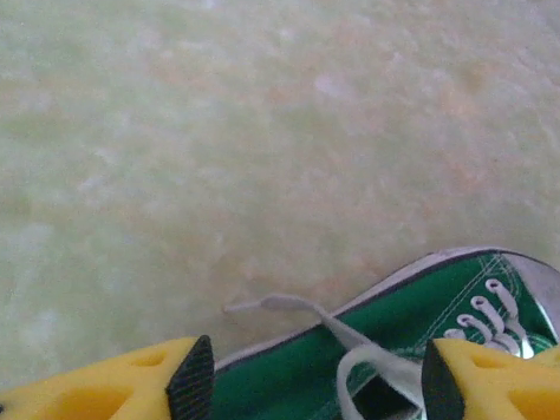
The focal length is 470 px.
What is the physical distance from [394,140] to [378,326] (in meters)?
0.147

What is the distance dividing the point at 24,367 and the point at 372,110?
0.248 metres

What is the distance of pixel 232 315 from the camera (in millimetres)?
223

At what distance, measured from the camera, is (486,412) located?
0.063m

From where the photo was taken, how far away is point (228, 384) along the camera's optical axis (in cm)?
17.5

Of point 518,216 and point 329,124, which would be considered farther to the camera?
point 518,216

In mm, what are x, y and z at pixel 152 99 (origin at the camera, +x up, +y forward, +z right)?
(60, 255, -69)

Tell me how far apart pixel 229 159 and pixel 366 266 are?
98 millimetres

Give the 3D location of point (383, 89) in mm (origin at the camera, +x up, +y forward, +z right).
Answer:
(90, 335, 77)

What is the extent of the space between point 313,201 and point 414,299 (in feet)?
0.258

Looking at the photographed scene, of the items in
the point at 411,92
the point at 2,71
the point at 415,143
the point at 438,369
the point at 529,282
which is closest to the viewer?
the point at 438,369

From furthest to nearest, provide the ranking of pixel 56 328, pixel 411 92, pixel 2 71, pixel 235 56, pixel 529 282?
1. pixel 411 92
2. pixel 235 56
3. pixel 529 282
4. pixel 2 71
5. pixel 56 328

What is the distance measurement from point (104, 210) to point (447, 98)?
0.896 feet

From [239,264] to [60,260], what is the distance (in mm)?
79

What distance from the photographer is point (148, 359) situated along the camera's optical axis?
0.270 ft

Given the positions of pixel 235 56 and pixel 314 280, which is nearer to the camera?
pixel 314 280

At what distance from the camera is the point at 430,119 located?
13.46 inches

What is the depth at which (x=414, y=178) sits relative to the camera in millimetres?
309

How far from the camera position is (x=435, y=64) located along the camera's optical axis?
375 millimetres

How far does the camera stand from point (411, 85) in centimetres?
35.0

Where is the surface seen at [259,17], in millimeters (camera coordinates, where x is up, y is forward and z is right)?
(133, 315, -14)

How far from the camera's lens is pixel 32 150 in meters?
0.219

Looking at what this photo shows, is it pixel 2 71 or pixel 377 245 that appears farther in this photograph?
pixel 377 245
